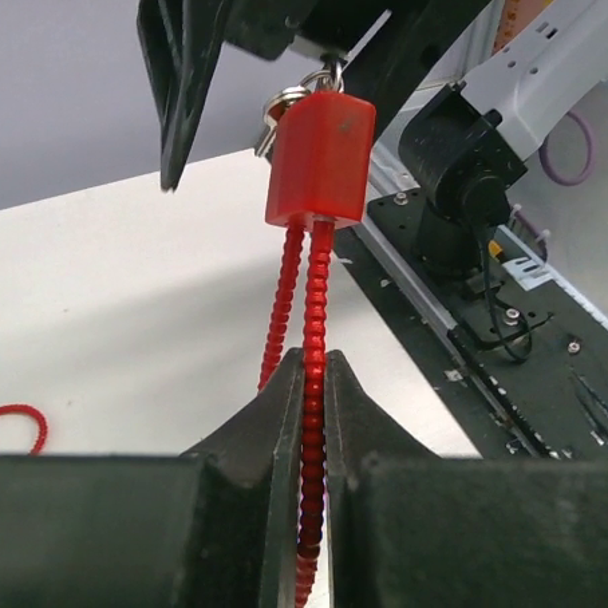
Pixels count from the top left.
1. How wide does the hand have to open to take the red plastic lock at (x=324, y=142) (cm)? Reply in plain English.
In reality, the red plastic lock at (x=324, y=142) is 2.5 centimetres wide.
